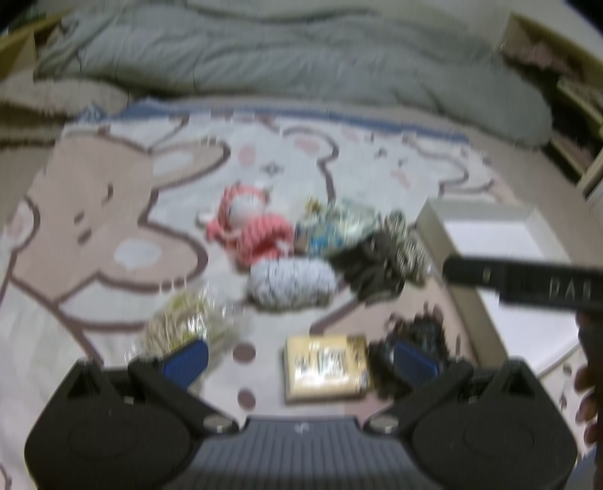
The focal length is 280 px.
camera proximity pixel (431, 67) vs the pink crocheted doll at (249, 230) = pink crocheted doll at (249, 230)
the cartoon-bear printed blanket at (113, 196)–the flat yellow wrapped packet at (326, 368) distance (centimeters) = 35.8
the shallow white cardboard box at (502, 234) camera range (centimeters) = 41.1
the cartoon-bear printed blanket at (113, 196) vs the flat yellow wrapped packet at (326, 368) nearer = flat yellow wrapped packet
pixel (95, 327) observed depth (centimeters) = 22.8
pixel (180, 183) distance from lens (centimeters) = 35.2
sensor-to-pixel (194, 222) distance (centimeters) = 32.1
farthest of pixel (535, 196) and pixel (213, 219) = pixel (535, 196)
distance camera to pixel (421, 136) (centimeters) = 53.9
